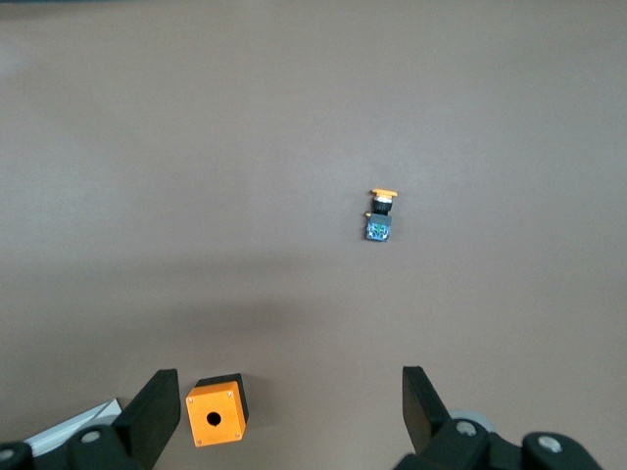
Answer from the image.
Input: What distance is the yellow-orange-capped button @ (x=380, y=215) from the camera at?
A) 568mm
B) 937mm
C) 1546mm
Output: A) 568mm
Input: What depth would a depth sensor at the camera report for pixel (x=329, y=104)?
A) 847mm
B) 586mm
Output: B) 586mm
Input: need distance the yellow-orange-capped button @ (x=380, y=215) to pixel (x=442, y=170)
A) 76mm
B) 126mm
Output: B) 126mm
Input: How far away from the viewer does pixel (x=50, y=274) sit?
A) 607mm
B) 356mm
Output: A) 607mm
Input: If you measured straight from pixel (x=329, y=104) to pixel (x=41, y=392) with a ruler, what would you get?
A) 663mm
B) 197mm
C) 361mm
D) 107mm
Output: A) 663mm
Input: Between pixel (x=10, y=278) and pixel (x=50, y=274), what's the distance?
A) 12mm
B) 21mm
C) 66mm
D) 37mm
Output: C) 66mm
